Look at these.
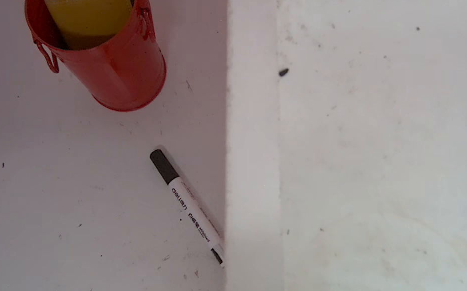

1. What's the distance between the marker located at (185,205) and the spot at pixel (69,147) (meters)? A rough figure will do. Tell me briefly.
Estimated: 0.15 m.
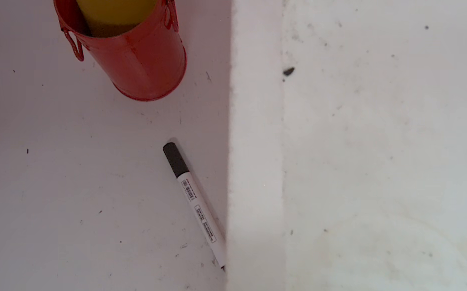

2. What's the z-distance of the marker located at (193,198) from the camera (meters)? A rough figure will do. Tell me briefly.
0.35 m, roughly.
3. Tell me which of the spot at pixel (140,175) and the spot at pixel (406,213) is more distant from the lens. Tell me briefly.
The spot at pixel (140,175), by depth.
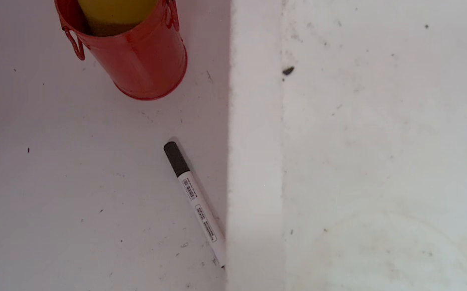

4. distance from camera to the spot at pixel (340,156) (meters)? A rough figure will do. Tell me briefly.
About 0.12 m.
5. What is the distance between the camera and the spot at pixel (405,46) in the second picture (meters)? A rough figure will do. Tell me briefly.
0.13 m.
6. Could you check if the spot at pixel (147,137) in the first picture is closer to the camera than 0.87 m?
yes
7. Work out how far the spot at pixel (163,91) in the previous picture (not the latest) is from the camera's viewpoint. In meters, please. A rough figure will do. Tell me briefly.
I'd say 0.38 m.
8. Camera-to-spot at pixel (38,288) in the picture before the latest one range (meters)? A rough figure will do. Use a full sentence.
The spot at pixel (38,288) in the picture before the latest one sits about 0.34 m away.
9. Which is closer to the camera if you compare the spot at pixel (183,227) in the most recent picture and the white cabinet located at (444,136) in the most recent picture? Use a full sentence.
Pretty sure it's the white cabinet located at (444,136) in the most recent picture.
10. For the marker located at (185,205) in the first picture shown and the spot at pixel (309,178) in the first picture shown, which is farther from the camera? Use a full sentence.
The marker located at (185,205) in the first picture shown is deeper.
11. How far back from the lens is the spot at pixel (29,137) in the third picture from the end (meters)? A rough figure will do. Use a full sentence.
The spot at pixel (29,137) in the third picture from the end sits about 0.38 m away.
